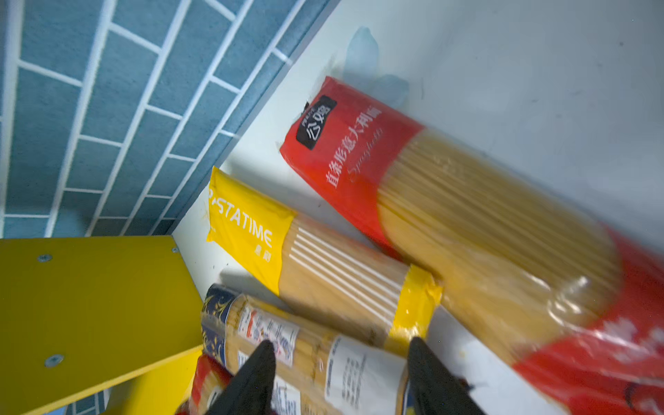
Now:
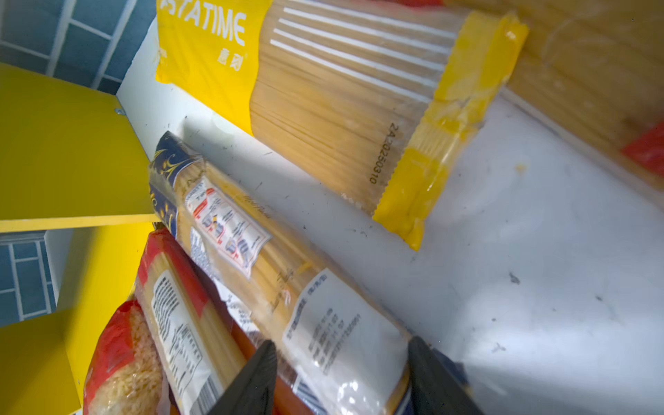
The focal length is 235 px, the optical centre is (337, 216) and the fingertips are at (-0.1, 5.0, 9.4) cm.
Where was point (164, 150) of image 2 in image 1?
[214, 295]
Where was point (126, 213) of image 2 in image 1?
[175, 353]
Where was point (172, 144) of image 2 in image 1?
[219, 290]
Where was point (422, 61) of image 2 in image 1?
[384, 298]
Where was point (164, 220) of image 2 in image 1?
[214, 351]
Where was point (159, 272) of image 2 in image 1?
[210, 389]
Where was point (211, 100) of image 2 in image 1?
[249, 270]
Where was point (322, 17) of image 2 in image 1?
[321, 249]
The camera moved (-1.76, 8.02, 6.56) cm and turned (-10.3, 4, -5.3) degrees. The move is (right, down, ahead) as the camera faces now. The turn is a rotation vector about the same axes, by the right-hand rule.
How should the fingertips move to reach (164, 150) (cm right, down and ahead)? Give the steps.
In image 1: (214, 295)
Lens distortion: small, but non-square pixels can throw off triangulation
Depth by eye ≈ 18.6 cm
Right of the camera ≈ -13.7 cm
Down from the camera ≈ -4.9 cm
From the fingertips = (right, down, depth) - fingertips = (-13.7, -4.9, 18.6) - (-0.1, 5.0, 9.4) = (-13.6, -9.9, 9.2) cm
Between the fingers? no
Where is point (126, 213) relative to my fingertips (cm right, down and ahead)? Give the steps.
In image 1: (175, 353)
Lens distortion: small, but non-square pixels can throw off triangulation
Depth by eye ≈ 21.1 cm
Right of the camera = (x - centre x) * depth / focal length = (126 - 337) * 21.1 / 235 = -18.9 cm
Down from the camera = (y - centre y) * depth / focal length = (213 - 216) * 21.1 / 235 = -0.3 cm
From the fingertips = (right, down, depth) - fingertips = (-18.9, -0.3, 21.1) - (-0.1, 5.0, 9.4) = (-18.8, -5.3, 11.7) cm
Between the fingers? no
